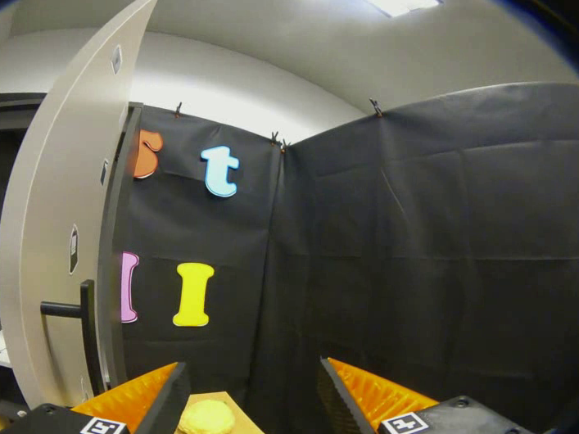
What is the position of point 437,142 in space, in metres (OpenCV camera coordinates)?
(0.471, -0.273, 0.707)

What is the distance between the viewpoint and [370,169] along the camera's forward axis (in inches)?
35.68

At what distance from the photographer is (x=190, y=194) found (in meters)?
1.088

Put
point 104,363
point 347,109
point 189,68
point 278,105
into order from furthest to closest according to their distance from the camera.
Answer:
1. point 347,109
2. point 278,105
3. point 189,68
4. point 104,363

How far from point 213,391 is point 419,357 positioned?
1.007m

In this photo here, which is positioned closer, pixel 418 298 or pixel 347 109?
pixel 418 298

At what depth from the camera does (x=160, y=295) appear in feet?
3.103

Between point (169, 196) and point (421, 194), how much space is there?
951mm

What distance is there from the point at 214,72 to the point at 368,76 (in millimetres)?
1265

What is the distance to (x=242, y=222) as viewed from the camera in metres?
1.224

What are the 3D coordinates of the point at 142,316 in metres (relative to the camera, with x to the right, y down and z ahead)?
(-0.600, 0.458, 0.883)

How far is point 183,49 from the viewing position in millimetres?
1371

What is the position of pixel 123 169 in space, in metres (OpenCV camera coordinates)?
(-0.303, -0.111, 0.413)

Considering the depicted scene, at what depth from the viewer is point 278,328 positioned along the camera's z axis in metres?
1.081

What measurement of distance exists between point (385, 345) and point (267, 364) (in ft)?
2.162

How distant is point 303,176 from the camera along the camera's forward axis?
4.036 feet

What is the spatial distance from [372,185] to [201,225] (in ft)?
2.382

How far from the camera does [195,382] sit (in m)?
0.954

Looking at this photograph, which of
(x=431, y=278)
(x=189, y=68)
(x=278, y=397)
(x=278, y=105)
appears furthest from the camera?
(x=278, y=105)

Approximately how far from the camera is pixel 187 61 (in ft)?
4.376

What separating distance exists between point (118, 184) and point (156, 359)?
94.8cm

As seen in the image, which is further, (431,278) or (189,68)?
(189,68)

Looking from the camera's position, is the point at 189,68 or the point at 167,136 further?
the point at 189,68
